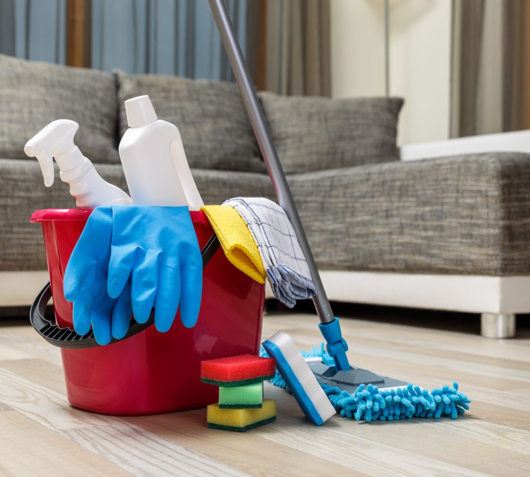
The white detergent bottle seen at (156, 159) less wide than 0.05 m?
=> no
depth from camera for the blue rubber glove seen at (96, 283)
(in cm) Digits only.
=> 142.1
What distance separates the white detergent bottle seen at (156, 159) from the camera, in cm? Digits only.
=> 150.4
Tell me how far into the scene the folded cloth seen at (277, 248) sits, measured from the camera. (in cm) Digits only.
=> 153.5
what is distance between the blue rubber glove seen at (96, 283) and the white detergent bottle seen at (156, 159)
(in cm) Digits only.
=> 20.2
